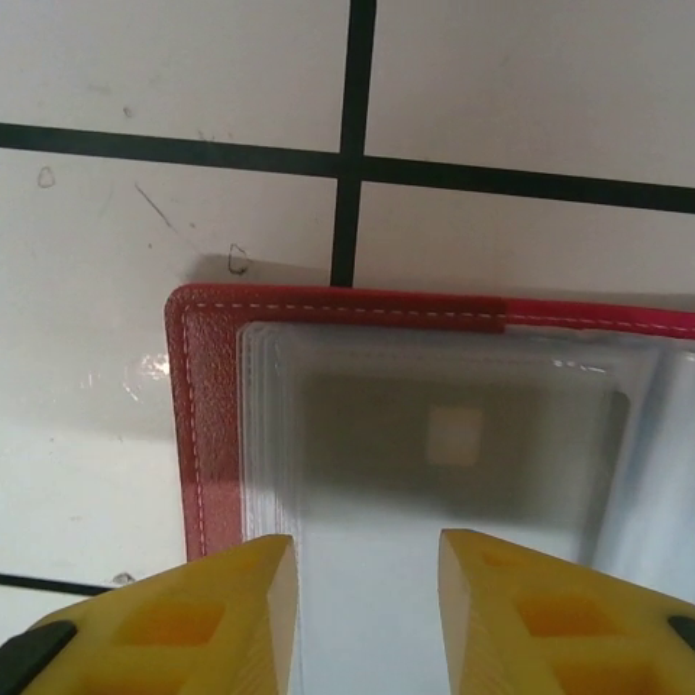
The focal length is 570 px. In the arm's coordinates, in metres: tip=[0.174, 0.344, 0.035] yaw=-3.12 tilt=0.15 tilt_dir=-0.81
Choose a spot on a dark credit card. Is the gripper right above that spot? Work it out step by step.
Dark credit card: pixel (369, 451)
Spot straight below the gripper: (374, 501)
Error right in the picture ≈ -0.001 m
Error up in the picture ≈ 0.011 m
Picture right, in the arm's axes = (cos(yaw), sin(yaw)) = (cos(-3.12), sin(-3.12)) = (-1.000, -0.022)
Picture up, in the arm's axes = (-sin(yaw), cos(yaw)) = (0.022, -1.000)
Move = error right × picture right + error up × picture up = -0.001 × (-1.000, -0.022) + 0.011 × (0.022, -1.000) = (0.001, -0.011) m
Target = tip + move = (0.174, 0.344) + (0.001, -0.011) = (0.175, 0.333) m
Distance to move = √(0.001² + (-0.011)²) = 0.011 m
Lined up (within 0.02 m)? 0.011 < 0.02, so yes
